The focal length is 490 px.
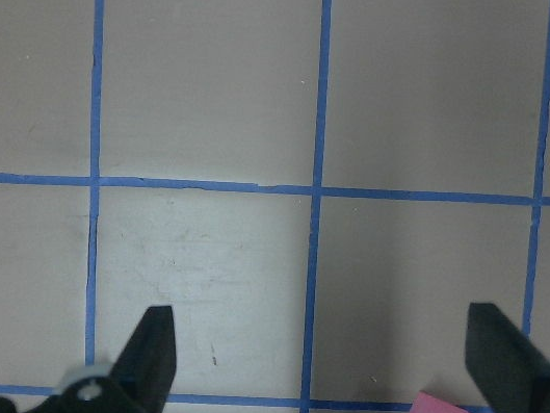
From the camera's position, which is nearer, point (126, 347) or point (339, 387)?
point (126, 347)

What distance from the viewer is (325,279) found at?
53.1 centimetres

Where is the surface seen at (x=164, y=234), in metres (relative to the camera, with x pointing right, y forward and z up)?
(-0.119, 0.529, -0.030)

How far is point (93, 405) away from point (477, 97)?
0.51 meters

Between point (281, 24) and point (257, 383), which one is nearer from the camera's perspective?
point (281, 24)

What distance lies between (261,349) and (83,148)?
0.950ft

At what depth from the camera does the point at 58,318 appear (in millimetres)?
538

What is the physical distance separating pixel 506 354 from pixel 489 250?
0.45 metres

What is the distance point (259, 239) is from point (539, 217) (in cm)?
30.4

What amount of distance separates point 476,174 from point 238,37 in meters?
0.29

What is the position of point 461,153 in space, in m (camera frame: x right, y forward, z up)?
(0.200, 0.517, 0.057)

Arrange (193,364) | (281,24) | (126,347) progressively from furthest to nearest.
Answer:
(193,364) → (281,24) → (126,347)

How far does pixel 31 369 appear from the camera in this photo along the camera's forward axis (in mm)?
543

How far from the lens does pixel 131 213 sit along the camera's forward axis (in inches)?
20.77

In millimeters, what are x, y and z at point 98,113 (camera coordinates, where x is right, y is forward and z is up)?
(-188, 519, 98)

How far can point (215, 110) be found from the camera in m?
0.52

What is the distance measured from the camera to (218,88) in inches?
20.26

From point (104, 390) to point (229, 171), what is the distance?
42.8 cm

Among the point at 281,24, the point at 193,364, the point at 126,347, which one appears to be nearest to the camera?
the point at 126,347

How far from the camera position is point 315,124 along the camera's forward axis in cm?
51.6

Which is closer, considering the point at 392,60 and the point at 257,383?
the point at 392,60

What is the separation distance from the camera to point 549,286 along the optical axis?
1.734 feet

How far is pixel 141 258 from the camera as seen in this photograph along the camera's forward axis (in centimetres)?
53.2
